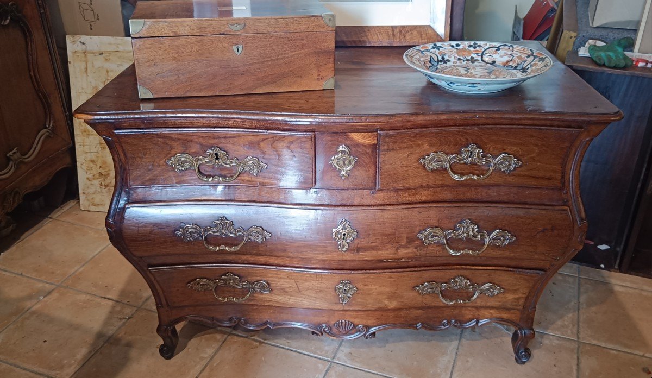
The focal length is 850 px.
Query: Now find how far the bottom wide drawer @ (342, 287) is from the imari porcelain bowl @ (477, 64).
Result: I'd say 0.63 m.
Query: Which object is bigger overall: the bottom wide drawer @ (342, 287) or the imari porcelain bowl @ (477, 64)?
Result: The bigger one is the bottom wide drawer.
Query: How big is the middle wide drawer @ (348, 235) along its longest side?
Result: It's 1.04 m long.
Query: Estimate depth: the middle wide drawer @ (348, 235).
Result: The depth is 1.96 m.
